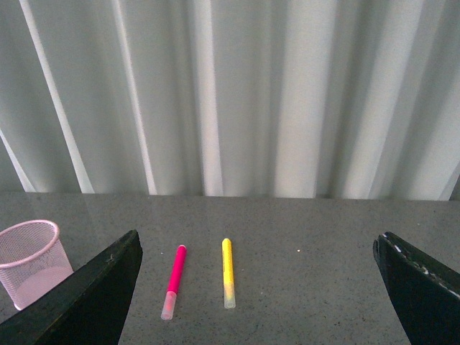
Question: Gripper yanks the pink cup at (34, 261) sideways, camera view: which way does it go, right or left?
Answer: right

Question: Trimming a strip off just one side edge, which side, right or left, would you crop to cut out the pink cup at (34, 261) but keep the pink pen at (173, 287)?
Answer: left

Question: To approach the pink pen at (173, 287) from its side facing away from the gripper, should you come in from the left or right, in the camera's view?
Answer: left

